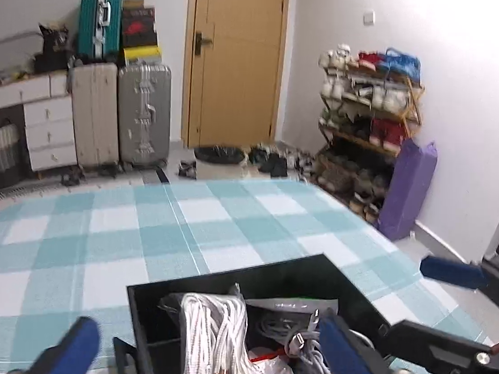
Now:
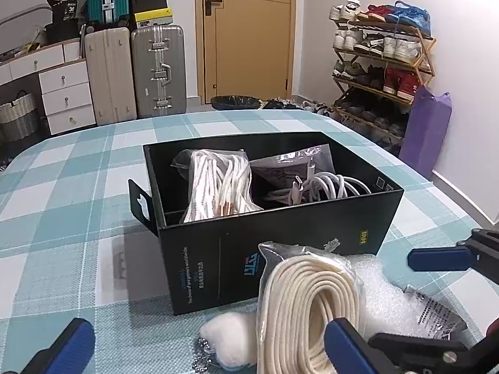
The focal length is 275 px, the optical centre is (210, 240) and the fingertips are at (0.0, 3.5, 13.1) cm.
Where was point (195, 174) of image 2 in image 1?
[187, 333]
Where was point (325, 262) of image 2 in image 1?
out of view
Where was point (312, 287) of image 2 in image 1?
out of view
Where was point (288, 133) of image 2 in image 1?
[288, 257]
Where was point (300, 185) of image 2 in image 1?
[300, 342]
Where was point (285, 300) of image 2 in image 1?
out of view
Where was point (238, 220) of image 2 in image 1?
out of view
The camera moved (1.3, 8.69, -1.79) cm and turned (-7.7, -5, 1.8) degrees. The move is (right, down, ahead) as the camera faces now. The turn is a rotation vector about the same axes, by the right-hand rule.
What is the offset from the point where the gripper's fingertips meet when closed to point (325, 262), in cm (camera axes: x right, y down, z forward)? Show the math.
Same point in image 1: out of view, so can't triangulate
Depth: about 13.4 cm
Right of the camera: about 5.9 cm
Down from the camera: about 1.2 cm
From the fingertips = (right, down, depth) - fingertips = (5.9, 1.2, 13.4) - (0.0, 3.5, 13.1) = (5.9, -2.3, 0.3) cm
Between the fingers? no
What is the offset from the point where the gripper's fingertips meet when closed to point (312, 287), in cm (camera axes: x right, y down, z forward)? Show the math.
Same point in image 1: out of view, so can't triangulate
Depth: about 13.0 cm
Right of the camera: about 5.1 cm
Down from the camera: about 2.4 cm
From the fingertips = (right, down, depth) - fingertips = (5.1, 2.4, 13.0) - (0.0, 3.5, 13.1) = (5.1, -1.1, -0.1) cm
Between the fingers? no
